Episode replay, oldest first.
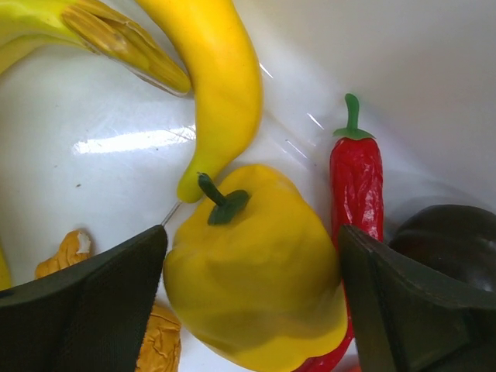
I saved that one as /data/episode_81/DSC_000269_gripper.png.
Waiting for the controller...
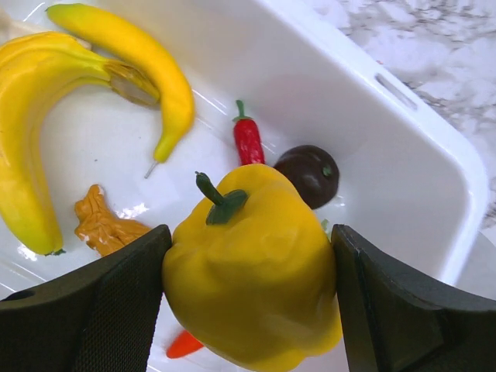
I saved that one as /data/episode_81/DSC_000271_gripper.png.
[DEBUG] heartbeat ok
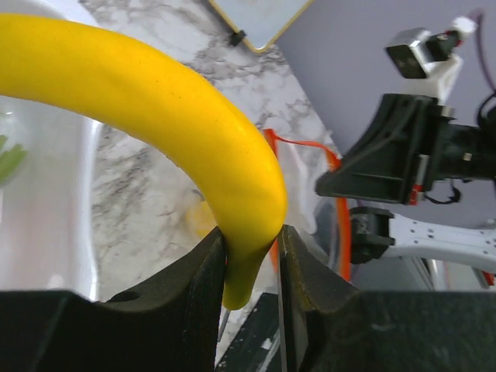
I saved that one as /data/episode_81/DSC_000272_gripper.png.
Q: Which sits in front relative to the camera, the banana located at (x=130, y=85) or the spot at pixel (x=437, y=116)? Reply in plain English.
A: The banana located at (x=130, y=85), it seems.
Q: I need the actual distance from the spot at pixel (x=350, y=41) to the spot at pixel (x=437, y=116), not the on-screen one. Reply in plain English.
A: Approximately 49.3 centimeters.
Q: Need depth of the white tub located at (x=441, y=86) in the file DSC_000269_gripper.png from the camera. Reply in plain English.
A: 17.9 centimeters.
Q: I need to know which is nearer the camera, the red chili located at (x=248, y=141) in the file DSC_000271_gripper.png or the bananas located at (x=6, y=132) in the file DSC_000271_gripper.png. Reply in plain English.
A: Going with the bananas.
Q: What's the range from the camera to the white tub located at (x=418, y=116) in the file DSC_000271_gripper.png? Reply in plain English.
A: The white tub located at (x=418, y=116) in the file DSC_000271_gripper.png sits about 22.7 centimeters away.
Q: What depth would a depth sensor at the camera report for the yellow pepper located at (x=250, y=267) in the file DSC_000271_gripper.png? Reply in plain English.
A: 10.9 centimeters from the camera.
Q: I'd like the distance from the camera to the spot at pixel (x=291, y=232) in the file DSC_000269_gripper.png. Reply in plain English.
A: It's about 11.5 centimeters away.
